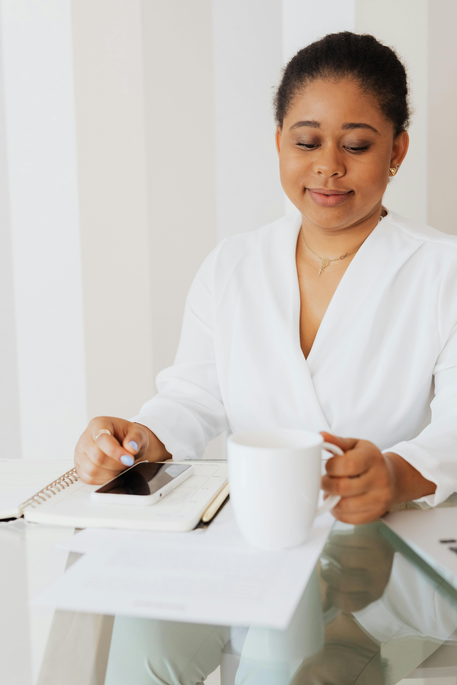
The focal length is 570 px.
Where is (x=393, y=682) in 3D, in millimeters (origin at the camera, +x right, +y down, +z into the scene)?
(141, 291, 486)

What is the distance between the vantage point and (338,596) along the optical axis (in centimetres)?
59

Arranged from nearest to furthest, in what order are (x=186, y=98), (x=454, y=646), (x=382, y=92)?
(x=454, y=646)
(x=382, y=92)
(x=186, y=98)

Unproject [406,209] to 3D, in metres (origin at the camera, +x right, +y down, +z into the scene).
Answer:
(0.54, -0.40, 1.71)

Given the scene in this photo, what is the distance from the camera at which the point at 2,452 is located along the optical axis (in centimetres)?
210

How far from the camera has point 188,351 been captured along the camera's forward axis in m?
1.27

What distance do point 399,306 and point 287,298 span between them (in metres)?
0.23

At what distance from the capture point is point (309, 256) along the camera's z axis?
128 cm

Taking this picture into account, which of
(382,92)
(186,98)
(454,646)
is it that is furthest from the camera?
(186,98)

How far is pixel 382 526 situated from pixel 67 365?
4.87 feet

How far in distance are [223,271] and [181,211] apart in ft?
2.14

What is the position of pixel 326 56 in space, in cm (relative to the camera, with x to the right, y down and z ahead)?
(19, -55, 109)

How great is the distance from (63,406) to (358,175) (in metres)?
1.36

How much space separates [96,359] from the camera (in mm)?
1965

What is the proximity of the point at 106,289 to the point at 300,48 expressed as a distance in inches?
38.4

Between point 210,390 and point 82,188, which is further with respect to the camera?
point 82,188

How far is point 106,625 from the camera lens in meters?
0.53

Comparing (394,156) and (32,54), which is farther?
(32,54)

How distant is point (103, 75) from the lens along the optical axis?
71.8 inches

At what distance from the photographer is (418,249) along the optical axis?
1.16 metres

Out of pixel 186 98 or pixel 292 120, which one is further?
pixel 186 98

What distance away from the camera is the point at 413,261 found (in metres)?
1.15

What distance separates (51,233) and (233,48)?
0.84 m
